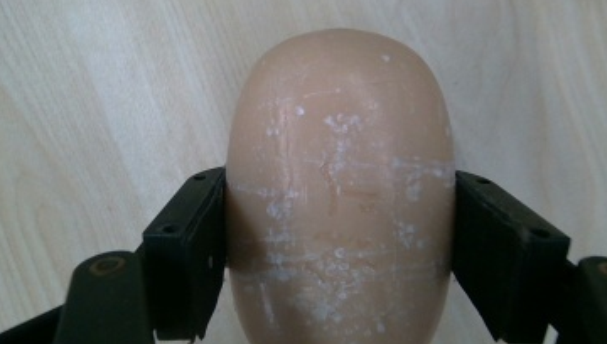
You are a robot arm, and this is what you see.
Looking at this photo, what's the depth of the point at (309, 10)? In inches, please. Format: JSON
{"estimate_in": 5.2}
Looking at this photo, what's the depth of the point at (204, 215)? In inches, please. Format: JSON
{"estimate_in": 2.8}
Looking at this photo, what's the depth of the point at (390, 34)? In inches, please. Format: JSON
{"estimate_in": 5.2}
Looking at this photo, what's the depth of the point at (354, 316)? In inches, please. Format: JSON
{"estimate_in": 2.9}
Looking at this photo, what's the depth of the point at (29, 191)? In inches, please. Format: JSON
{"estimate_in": 5.4}
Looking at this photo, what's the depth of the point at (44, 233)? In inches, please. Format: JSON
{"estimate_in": 5.4}
